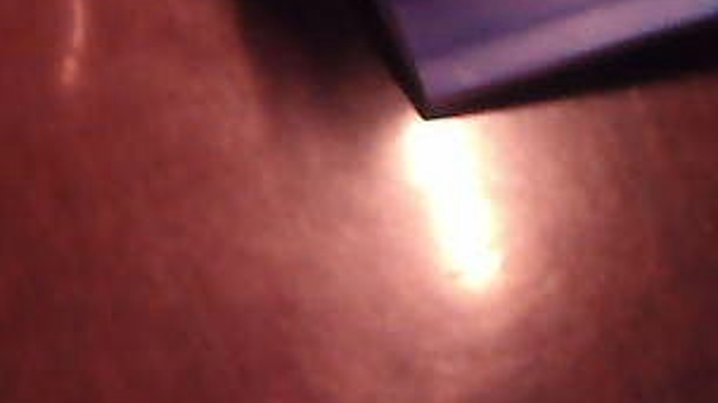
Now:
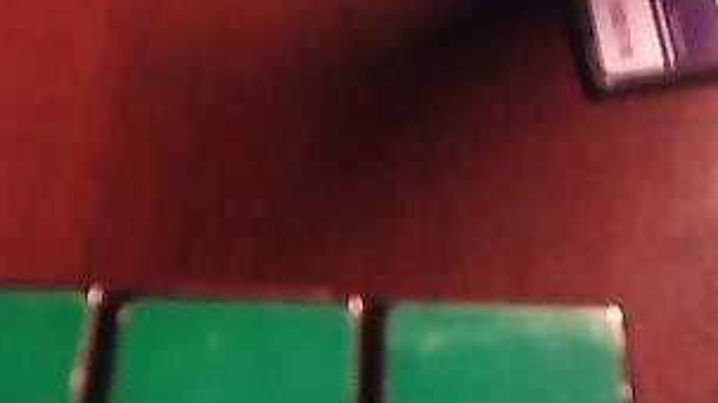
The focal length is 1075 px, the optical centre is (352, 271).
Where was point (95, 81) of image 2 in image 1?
out of view
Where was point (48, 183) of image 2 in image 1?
out of view
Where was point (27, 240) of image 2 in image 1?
out of view
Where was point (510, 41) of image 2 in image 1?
out of view
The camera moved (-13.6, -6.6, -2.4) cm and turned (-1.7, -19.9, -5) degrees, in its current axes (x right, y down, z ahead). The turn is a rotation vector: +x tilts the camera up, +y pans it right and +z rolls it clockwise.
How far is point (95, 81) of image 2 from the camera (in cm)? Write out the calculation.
Match in image 1: out of view, so can't triangulate
Estimated depth ≈ 31.3 cm
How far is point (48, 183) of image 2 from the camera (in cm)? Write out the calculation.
Match in image 1: out of view, so can't triangulate
Estimated depth ≈ 29.6 cm
